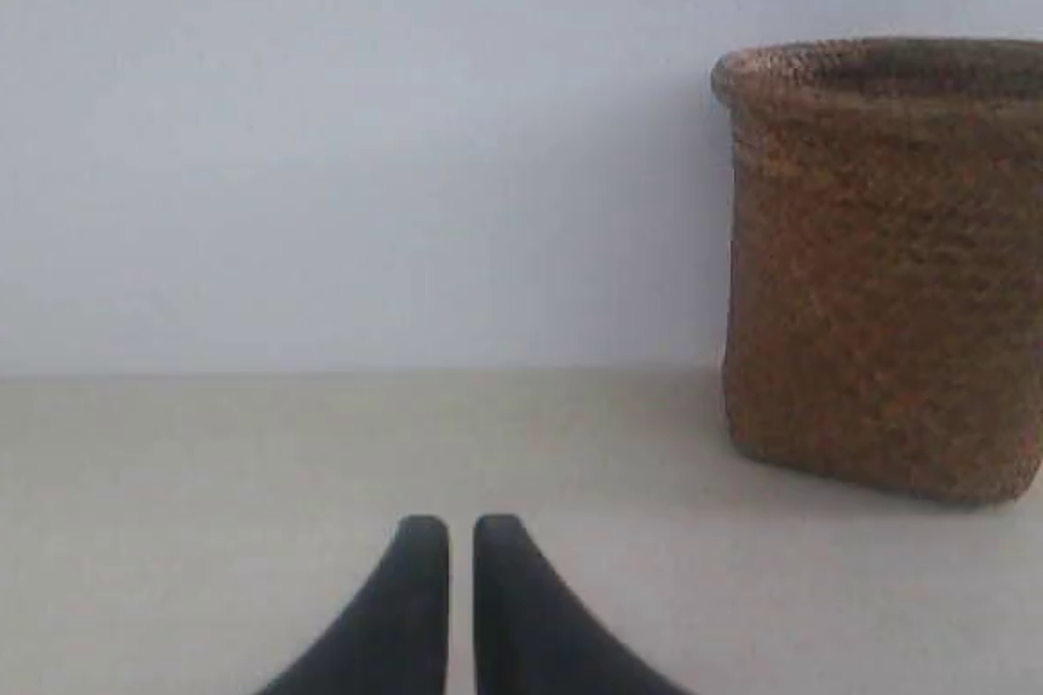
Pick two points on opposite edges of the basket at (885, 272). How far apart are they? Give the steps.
Real size ≈ 30.4 cm
Edges: (876, 38), (876, 487)
Size in pixels = 487 − 38 = 449 px
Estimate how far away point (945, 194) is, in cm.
42.9
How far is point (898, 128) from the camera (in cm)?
41.6
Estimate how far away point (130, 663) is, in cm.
41.3
